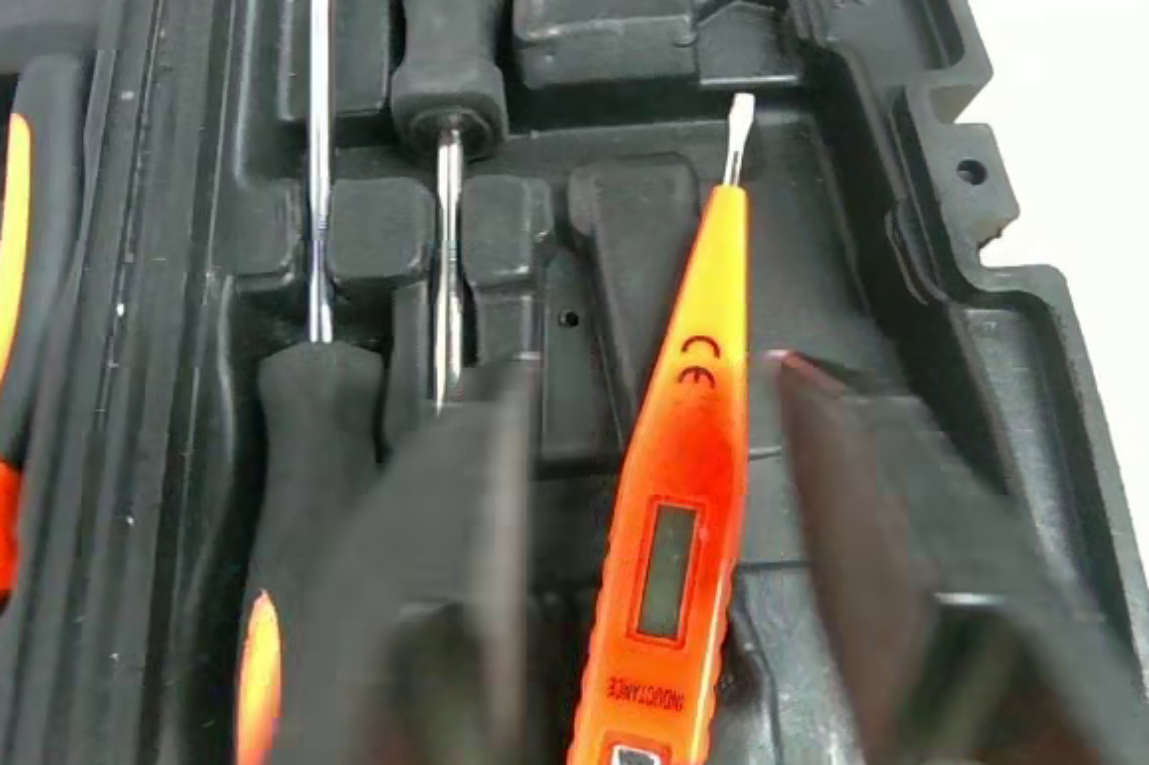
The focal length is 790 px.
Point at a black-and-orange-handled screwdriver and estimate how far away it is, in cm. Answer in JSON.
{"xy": [323, 384], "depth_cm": 12.2}
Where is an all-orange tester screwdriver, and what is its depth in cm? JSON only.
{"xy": [651, 678], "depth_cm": 10.1}
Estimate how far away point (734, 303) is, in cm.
11.9
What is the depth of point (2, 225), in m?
0.13
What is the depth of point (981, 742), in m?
0.07
